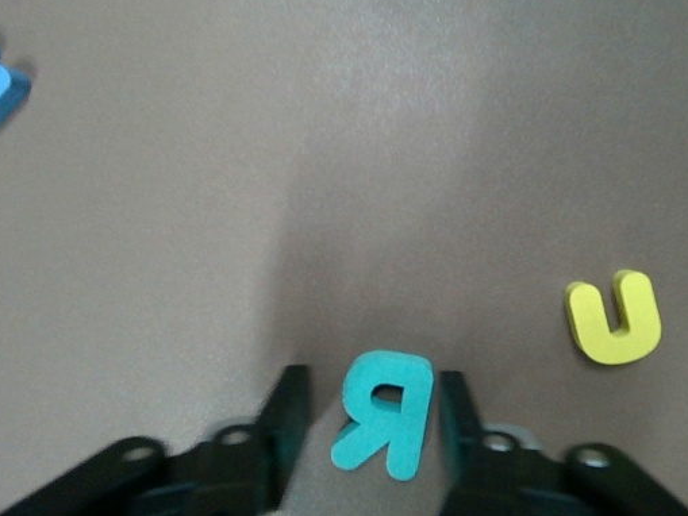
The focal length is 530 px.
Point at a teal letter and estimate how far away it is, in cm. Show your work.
Position in the image: (384, 423)
Endpoints: (376, 451), (394, 353)
Size in the image = √((394 - 376)² + (451 - 353)²) = 100 px
Physical size ≈ 2.9 cm
Distance from the camera = focal length · physical size / size in the image = 530 · 2.9 / 100 = 15.4 cm
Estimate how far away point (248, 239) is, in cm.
15.7
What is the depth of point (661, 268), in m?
0.152
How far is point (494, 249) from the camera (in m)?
0.154
